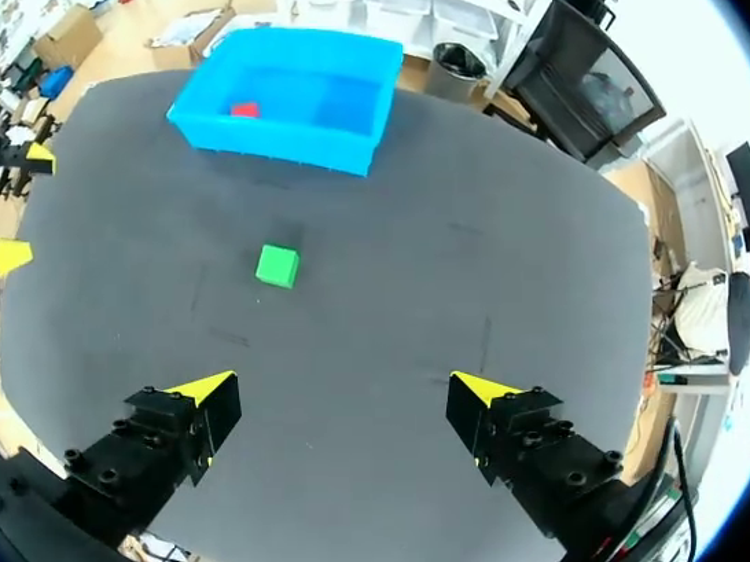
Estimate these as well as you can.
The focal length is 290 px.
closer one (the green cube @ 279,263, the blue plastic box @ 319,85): green cube
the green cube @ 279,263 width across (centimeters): 3.5
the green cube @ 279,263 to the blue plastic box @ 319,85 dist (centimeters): 24.2
